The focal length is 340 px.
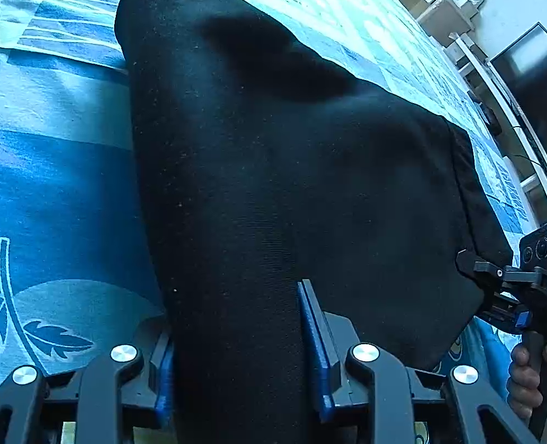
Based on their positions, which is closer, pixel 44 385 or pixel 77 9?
pixel 44 385

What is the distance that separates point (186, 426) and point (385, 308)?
0.380 feet

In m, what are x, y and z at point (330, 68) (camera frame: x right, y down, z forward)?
(0.040, -0.103, 0.209)

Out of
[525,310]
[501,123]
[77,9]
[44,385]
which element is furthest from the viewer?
[501,123]

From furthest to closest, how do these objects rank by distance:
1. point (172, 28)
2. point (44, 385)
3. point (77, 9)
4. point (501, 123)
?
point (501, 123)
point (77, 9)
point (172, 28)
point (44, 385)

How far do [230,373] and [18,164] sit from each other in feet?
0.389

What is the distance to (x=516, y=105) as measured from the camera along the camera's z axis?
1.521 metres

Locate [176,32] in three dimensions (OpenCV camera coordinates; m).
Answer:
(-0.041, -0.083, 0.127)

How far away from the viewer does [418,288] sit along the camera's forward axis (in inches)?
7.46

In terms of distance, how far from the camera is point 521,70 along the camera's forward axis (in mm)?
1492

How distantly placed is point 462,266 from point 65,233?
254mm

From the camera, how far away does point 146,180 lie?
107mm

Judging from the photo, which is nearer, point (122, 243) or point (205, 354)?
point (205, 354)

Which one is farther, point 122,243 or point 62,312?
point 122,243

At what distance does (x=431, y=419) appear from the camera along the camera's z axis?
2.73 inches

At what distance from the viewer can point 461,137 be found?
28.6cm

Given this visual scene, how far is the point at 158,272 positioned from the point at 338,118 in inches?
5.68

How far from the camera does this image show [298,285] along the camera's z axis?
11.6 centimetres

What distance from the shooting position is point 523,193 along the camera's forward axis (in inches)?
54.85

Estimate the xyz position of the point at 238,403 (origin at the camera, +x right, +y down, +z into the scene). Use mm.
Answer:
(-9, 52, 87)

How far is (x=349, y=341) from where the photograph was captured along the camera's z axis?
0.091 metres

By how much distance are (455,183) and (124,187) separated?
255 mm

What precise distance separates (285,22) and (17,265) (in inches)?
13.33
